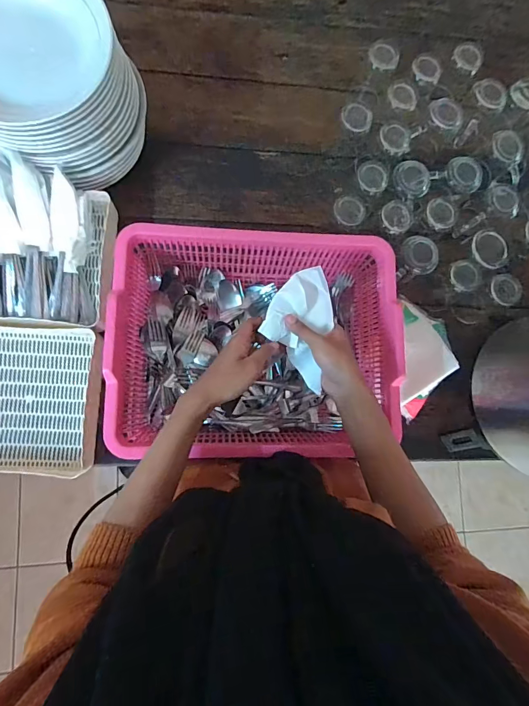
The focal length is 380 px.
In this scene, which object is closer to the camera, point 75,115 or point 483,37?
point 75,115

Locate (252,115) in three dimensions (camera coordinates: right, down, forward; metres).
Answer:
(-0.021, -0.425, 0.672)

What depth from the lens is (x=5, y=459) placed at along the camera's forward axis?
0.568m

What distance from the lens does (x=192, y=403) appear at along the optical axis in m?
0.404

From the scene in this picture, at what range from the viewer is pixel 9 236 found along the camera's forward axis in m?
0.546

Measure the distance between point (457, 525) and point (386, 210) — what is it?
1.242 m

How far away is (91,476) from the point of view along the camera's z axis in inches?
42.32

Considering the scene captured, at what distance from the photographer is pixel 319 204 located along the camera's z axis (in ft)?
2.232

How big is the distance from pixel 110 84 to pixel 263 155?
0.873 ft

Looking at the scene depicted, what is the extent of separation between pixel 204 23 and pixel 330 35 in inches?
9.43

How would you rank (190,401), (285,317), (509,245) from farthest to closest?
(509,245) > (285,317) > (190,401)

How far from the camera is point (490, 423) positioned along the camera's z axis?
532 mm

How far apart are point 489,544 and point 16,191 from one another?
166.6 centimetres

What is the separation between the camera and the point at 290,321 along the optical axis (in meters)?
0.457

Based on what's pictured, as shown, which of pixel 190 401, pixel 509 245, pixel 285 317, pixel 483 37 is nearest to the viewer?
pixel 190 401

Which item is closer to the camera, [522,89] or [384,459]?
[384,459]

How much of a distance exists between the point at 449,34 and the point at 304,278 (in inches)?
27.27

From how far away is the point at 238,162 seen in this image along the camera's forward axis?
66.4 cm

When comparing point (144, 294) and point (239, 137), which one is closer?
point (144, 294)

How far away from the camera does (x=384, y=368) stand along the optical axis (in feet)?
1.755

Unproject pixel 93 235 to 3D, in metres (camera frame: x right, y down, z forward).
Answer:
(-0.275, -0.189, 0.603)

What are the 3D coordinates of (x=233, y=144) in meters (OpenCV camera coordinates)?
(-0.055, -0.368, 0.663)

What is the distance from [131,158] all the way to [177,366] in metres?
0.335
